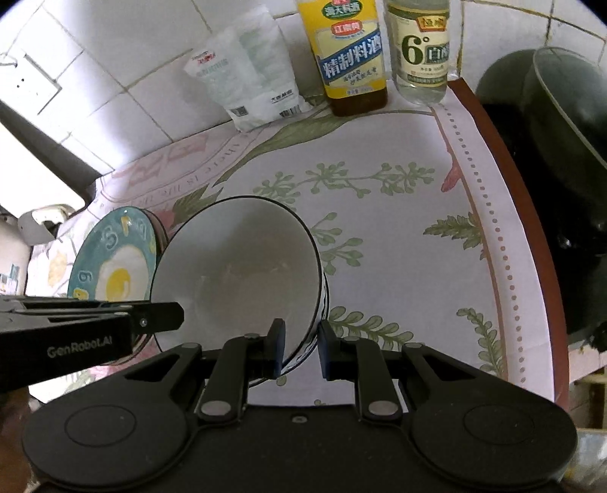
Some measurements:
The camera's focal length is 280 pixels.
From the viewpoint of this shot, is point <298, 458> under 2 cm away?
nope
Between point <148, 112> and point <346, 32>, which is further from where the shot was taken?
Point <148, 112> is the more distant one.
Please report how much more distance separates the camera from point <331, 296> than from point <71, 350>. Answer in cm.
Around 18.0 cm, I think.
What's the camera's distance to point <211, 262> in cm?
The depth is 18.3 cm.
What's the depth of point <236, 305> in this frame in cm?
I'd say 18.1 cm.
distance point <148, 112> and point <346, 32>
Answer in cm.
That's roughly 29.7 cm.
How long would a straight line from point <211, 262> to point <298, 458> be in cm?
My estimate is 15.6 cm.
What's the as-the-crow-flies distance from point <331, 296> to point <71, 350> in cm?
It comes to 20.8 cm.
